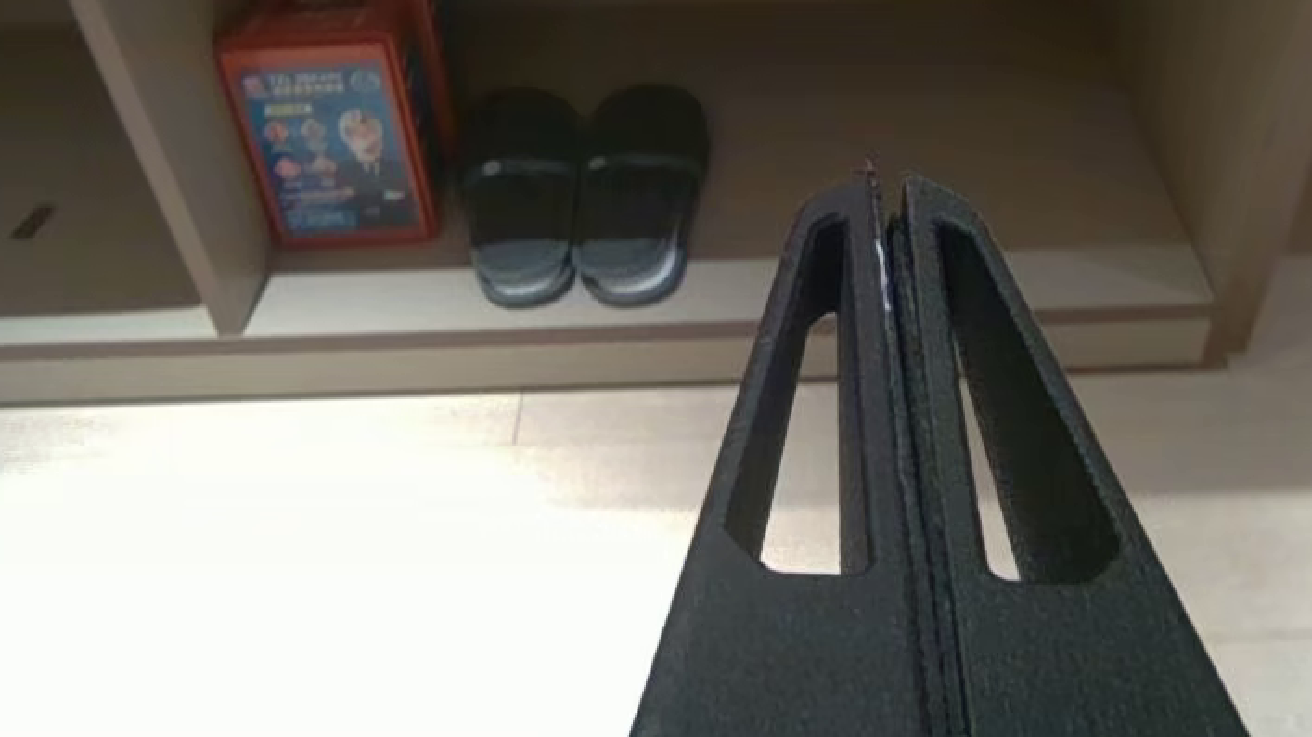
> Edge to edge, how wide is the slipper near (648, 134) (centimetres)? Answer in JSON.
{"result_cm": 10.0}
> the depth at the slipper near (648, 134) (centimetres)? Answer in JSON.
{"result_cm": 109.9}
